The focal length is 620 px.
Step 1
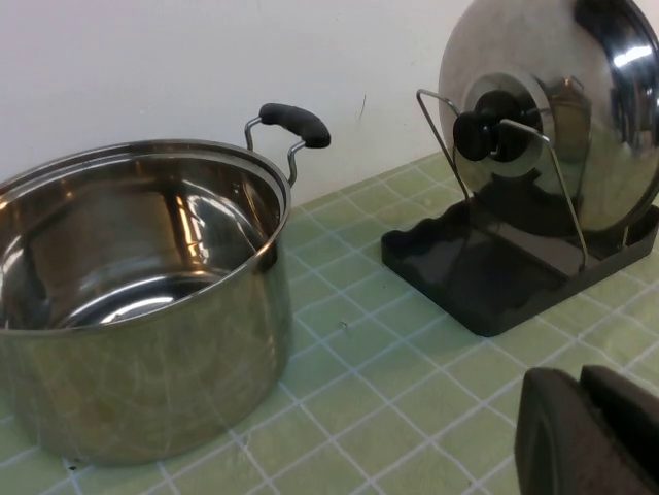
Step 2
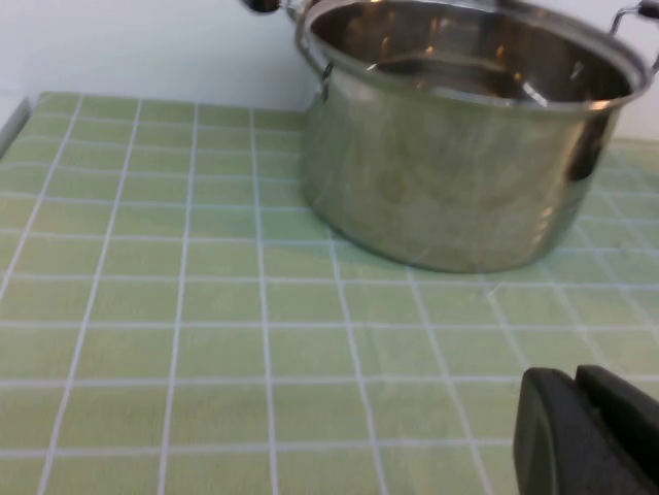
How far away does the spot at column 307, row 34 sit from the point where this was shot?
401 millimetres
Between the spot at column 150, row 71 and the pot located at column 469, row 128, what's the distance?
340 millimetres
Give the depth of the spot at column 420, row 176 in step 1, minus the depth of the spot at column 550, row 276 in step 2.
311 millimetres
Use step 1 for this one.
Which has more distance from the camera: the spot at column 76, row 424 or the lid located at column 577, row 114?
the lid located at column 577, row 114
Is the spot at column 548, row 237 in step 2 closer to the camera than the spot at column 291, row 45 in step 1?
yes
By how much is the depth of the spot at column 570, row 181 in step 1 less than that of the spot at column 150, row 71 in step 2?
92 millimetres
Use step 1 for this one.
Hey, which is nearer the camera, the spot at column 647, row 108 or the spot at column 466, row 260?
the spot at column 647, row 108
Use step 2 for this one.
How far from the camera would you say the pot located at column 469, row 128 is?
346 millimetres
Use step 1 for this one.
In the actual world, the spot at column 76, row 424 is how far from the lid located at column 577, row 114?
393 millimetres
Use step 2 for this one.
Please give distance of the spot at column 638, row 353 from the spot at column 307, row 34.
286 millimetres
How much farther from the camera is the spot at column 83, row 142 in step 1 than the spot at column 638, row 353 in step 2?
155 millimetres
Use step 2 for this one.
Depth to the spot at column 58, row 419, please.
291 millimetres
